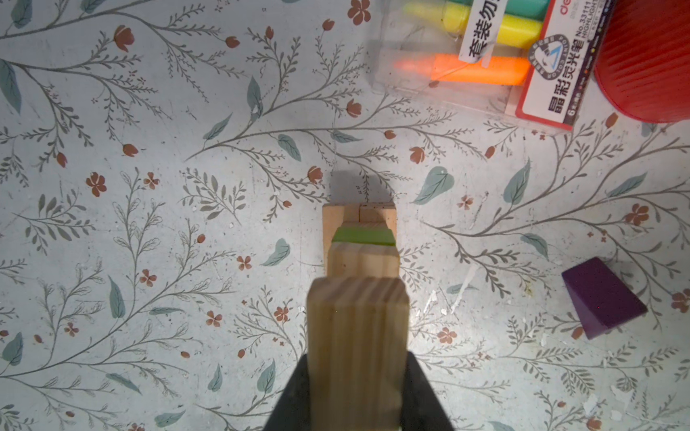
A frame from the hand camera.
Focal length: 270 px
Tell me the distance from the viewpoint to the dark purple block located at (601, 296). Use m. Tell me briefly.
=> In camera coordinates, the dark purple block located at (601, 296) has a depth of 0.186 metres.
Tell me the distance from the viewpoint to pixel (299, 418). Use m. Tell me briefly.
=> In camera coordinates, pixel (299, 418) has a depth of 0.069 metres.
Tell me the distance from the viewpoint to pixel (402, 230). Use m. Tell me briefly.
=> In camera coordinates, pixel (402, 230) has a depth of 0.209 metres.
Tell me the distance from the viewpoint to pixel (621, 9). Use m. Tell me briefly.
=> In camera coordinates, pixel (621, 9) has a depth of 0.157 metres.
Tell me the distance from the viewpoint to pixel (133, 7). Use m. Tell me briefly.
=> In camera coordinates, pixel (133, 7) has a depth of 0.201 metres.
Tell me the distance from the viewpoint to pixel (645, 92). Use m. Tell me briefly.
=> In camera coordinates, pixel (645, 92) has a depth of 0.158 metres.
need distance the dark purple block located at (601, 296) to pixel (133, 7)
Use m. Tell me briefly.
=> The straight-line distance between the dark purple block located at (601, 296) and pixel (133, 7) is 0.385 metres.
